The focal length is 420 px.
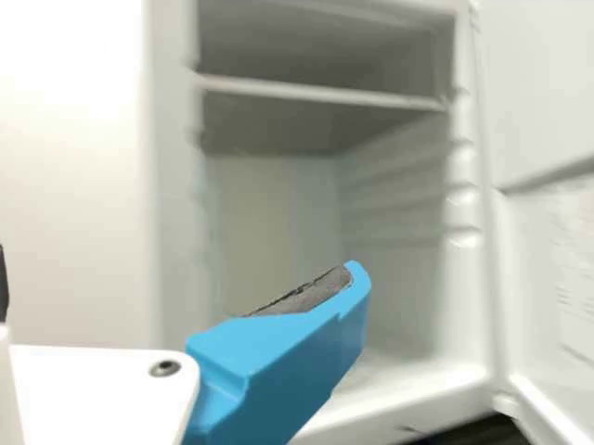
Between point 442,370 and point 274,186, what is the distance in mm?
294

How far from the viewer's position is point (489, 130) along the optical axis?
0.370 m

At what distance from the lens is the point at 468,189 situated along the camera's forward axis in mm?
385

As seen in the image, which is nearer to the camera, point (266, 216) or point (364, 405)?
point (364, 405)

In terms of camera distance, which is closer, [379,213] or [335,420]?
[335,420]

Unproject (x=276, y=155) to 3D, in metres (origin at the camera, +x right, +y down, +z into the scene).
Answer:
(-0.027, -0.087, 0.545)

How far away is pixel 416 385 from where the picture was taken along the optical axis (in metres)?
0.356

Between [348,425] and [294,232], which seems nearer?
[348,425]

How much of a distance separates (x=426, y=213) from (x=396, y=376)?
0.163m

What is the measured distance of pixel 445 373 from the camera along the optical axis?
1.244 feet

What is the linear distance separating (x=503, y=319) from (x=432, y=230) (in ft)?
0.339

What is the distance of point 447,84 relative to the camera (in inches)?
15.38

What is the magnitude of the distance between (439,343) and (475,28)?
0.299m

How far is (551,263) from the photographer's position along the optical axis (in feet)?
1.029

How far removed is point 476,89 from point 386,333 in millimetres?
283

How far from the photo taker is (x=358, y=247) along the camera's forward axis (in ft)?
1.783

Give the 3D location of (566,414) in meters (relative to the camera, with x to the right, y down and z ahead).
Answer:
(0.190, 0.136, 0.294)

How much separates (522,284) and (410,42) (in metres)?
0.241

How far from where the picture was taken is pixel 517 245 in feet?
1.164

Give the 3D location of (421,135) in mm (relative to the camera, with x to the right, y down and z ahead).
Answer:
(127, -88, 428)

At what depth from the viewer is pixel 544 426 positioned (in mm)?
309
